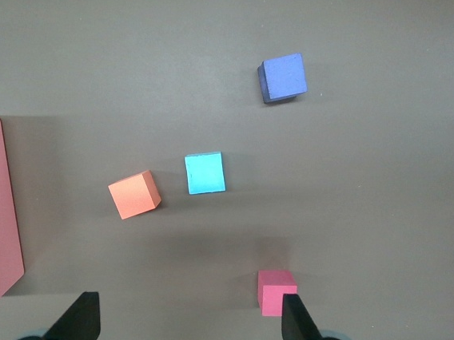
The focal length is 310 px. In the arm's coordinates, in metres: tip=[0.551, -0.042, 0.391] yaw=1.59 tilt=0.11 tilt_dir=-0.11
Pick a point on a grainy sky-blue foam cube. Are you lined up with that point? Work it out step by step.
Grainy sky-blue foam cube: at (205, 168)
Spot straight below the gripper: (208, 182)
Offset right in the image ≈ -0.005 m
Offset up in the image ≈ 0.022 m
Image right, in the arm's axes = (cos(yaw), sin(yaw)) = (cos(1.59), sin(1.59)) = (-0.019, 1.000)
Image up, in the arm's axes = (-sin(yaw), cos(yaw)) = (-1.000, -0.019)
Move = offset right * image right + offset up * image up = -0.005 * (-0.019, 1.000) + 0.022 * (-1.000, -0.019) = (-0.022, -0.005) m
Target = tip + move = (0.551, -0.042) + (-0.022, -0.005) = (0.529, -0.047) m
Distance to move = sqrt((-0.022)^2 + (-0.005)^2) = 0.023 m
Lined up (within 0.02 m)? 0.023 >= 0.02, so no
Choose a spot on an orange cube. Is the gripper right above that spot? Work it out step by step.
Orange cube: at (135, 194)
Spot straight below the gripper: (208, 182)
Offset right in the image ≈ -0.116 m
Offset up in the image ≈ -0.017 m
Image right, in the arm's axes = (cos(yaw), sin(yaw)) = (cos(1.59), sin(1.59)) = (-0.019, 1.000)
Image up, in the arm's axes = (-sin(yaw), cos(yaw)) = (-1.000, -0.019)
Move = offset right * image right + offset up * image up = -0.116 * (-0.019, 1.000) + (-0.017) * (-1.000, -0.019) = (0.019, -0.116) m
Target = tip + move = (0.551, -0.042) + (0.019, -0.116) = (0.570, -0.158) m
Distance to move = sqrt(0.019^2 + (-0.116)^2) = 0.118 m
Lined up (within 0.02 m)? 0.118 >= 0.02, so no
